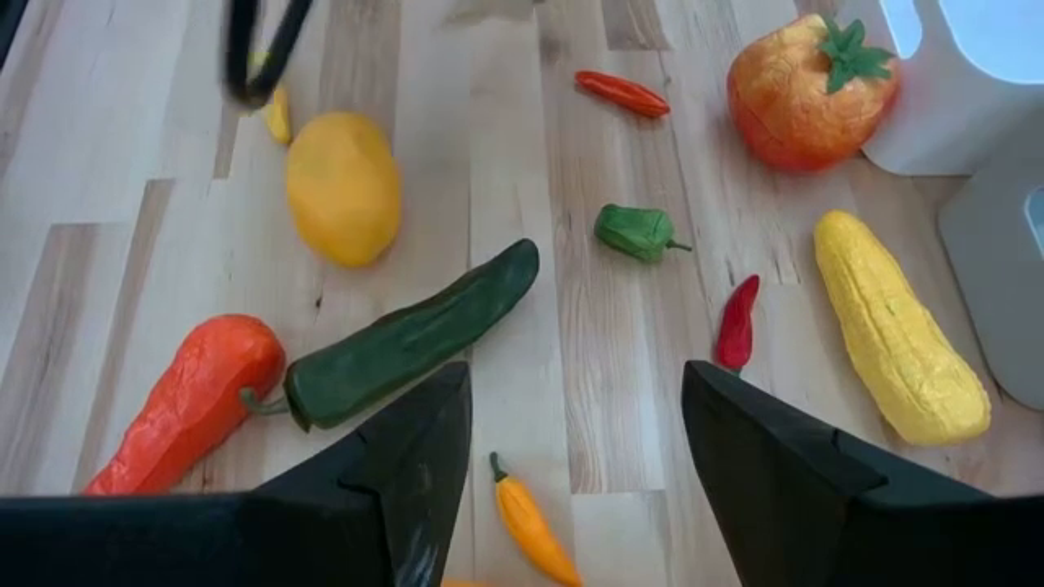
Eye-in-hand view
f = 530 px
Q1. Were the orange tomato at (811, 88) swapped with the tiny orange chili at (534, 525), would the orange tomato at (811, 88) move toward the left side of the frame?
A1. yes

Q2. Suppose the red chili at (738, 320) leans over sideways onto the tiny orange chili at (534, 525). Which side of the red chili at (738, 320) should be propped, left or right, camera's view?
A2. left

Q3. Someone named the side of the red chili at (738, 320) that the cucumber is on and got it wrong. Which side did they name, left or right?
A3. right

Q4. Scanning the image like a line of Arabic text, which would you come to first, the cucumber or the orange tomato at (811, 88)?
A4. the orange tomato

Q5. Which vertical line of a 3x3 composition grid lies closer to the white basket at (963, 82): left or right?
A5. right

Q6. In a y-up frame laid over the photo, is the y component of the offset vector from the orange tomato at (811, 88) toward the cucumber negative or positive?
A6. negative

